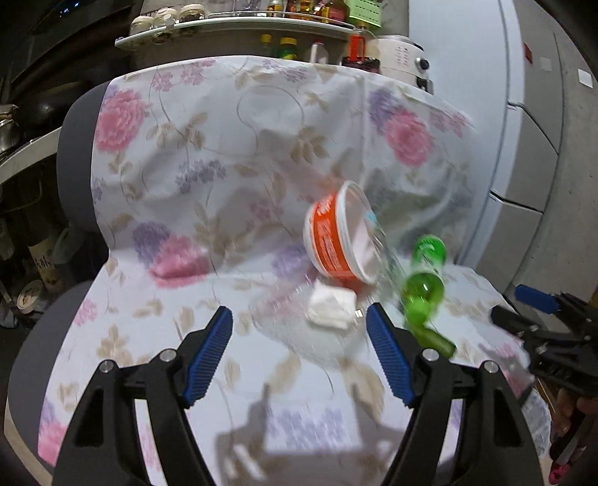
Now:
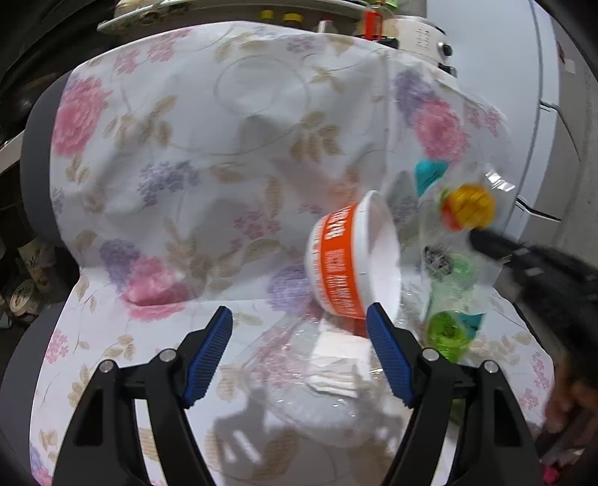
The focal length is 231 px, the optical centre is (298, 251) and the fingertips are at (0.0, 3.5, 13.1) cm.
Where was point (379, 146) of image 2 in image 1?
[357, 150]
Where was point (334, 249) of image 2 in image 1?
[323, 229]
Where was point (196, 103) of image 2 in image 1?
[223, 119]
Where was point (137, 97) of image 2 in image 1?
[174, 110]
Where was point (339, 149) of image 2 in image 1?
[326, 153]
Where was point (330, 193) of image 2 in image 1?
[320, 186]
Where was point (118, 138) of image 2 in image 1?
[160, 141]
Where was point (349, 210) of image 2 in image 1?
[332, 199]
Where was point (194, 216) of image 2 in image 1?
[220, 201]
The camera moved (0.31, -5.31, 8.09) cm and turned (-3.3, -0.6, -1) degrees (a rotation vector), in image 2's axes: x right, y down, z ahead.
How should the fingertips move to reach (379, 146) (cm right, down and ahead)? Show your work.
In image 1: (357, 150)
Lens distortion: too large to triangulate
Depth ≈ 24.2 cm
Right of the camera ≈ 9.7 cm
Down from the camera ≈ -12.5 cm
From the fingertips = (right, down, depth) - fingertips = (9.7, -12.5, 24.2) - (0.0, 3.5, 13.1) = (9.7, -16.0, 11.1) cm
Would the fingertips close on that exact spot? no
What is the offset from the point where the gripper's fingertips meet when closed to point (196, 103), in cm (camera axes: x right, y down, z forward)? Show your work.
In image 1: (223, 119)
Lens distortion: too large to triangulate
Depth ≈ 17.4 cm
Right of the camera ≈ -9.9 cm
Down from the camera ≈ -14.4 cm
From the fingertips = (right, down, depth) - fingertips = (-9.9, -14.4, 17.4) - (0.0, 3.5, 13.1) = (-9.9, -17.9, 4.3) cm
Would the fingertips close on that exact spot? no
